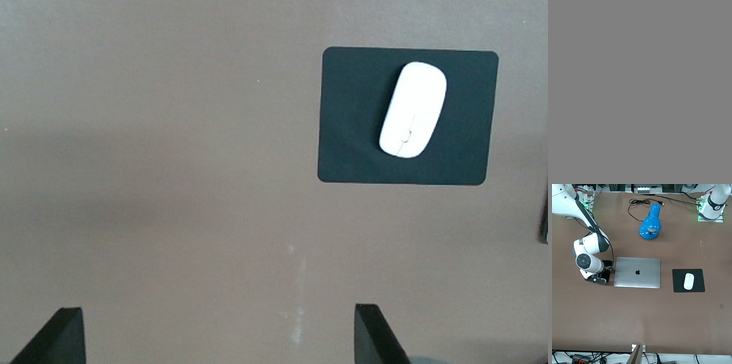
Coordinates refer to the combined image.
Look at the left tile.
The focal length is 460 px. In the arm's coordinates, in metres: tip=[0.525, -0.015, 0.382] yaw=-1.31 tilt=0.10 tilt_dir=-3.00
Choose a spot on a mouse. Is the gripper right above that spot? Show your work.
Mouse: pixel (411, 109)
Where the gripper would land: (245, 133)
Gap right in the picture ~ 0.191 m
Gap up in the picture ~ 0.028 m
Picture right, in the arm's axes = (cos(yaw), sin(yaw)) = (cos(-1.31), sin(-1.31)) = (0.258, -0.966)
Picture up, in the arm's axes = (-sin(yaw), cos(yaw)) = (0.966, 0.258)
Move = gap right * picture right + gap up * picture up = 0.191 * (0.258, -0.966) + 0.028 * (0.966, 0.258) = (0.076, -0.177) m
Goal = tip + move = (0.525, -0.015) + (0.076, -0.177) = (0.601, -0.192) m
Length of the move = sqrt(0.076**2 + (-0.177)**2) = 0.193 m
Lined up (within 0.02 m)? 0.193 >= 0.02, so no
